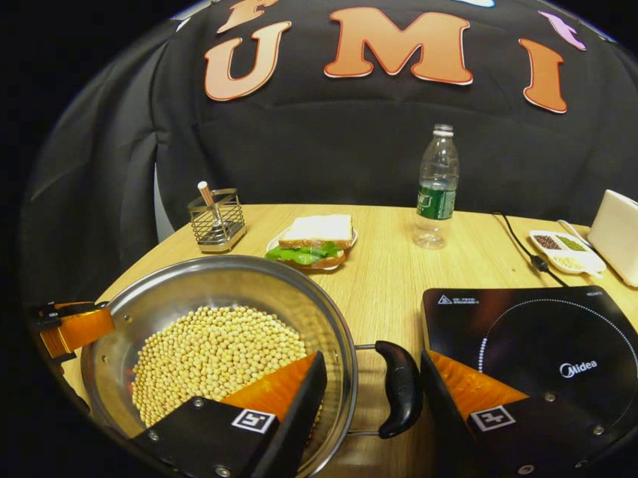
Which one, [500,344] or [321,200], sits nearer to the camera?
[500,344]

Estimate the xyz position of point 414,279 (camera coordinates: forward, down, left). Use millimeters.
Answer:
(298, 61, -127)

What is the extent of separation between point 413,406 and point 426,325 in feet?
0.321

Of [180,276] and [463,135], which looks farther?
[463,135]

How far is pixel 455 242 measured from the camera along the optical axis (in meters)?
0.371

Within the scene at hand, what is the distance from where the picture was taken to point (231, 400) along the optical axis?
0.266 ft

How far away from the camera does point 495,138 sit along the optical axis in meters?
0.402

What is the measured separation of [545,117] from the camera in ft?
1.034

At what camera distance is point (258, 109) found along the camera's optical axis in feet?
1.680

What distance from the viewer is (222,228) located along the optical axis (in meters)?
0.413

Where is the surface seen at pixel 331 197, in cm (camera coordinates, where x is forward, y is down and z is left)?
(60.3, -12.0, -2.9)

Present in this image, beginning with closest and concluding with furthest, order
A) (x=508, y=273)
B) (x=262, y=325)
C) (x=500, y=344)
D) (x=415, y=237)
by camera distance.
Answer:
(x=500, y=344) → (x=262, y=325) → (x=508, y=273) → (x=415, y=237)

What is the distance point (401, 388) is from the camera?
0.099 meters

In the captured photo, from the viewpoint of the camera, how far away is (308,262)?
0.326 m

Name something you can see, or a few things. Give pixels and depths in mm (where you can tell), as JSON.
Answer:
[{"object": "black induction cooktop", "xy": [541, 337], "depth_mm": 121}, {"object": "plastic bottle", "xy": [436, 191], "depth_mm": 311}, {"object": "plate", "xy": [355, 240]}, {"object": "wire utensil holder", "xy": [217, 221]}, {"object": "white box", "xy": [632, 236]}, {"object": "pot", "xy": [218, 285], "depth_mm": 248}]

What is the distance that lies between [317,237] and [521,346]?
11.64 inches

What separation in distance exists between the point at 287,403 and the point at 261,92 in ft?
2.153

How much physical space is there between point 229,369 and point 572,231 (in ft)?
2.289
